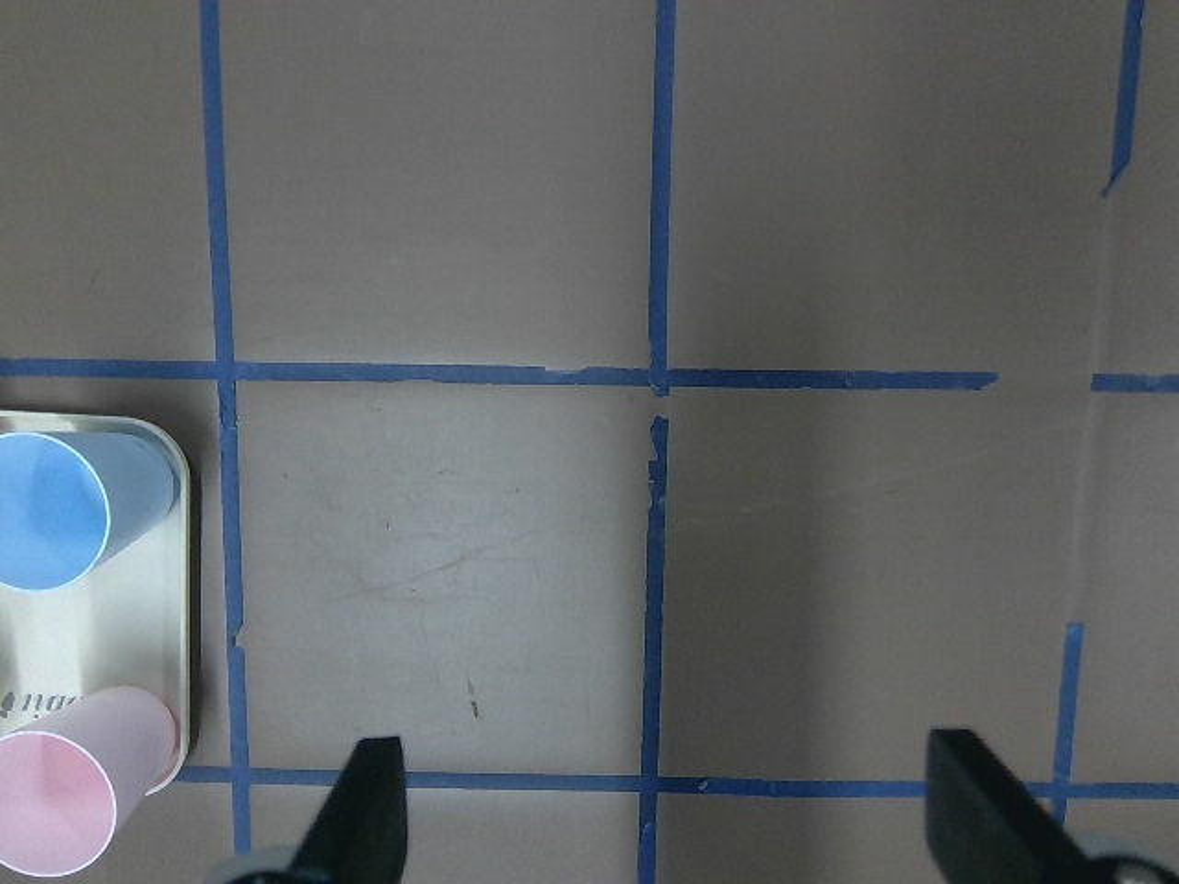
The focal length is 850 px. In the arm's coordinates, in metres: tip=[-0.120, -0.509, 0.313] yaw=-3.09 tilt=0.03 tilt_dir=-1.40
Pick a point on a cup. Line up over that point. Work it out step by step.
Cup: pixel (46, 818)
Going straight down, the gripper lands at: (623, 497)
Error right in the image ≈ -0.307 m
Error up in the image ≈ -0.155 m
Image right, in the arm's axes = (cos(yaw), sin(yaw)) = (cos(-3.09), sin(-3.09)) = (-0.999, -0.052)
Image up, in the arm's axes = (-sin(yaw), cos(yaw)) = (0.052, -0.999)
Move = error right · image right + error up · image up = -0.307 · (-0.999, -0.052) + (-0.155) · (0.052, -0.999) = (0.299, 0.171) m
Goal = tip + move = (-0.120, -0.509) + (0.299, 0.171) = (0.179, -0.338) m
Distance to move = √(0.299² + 0.171²) = 0.344 m
Lined up already (within 0.02 m)? 0.344 ≥ 0.02, so no
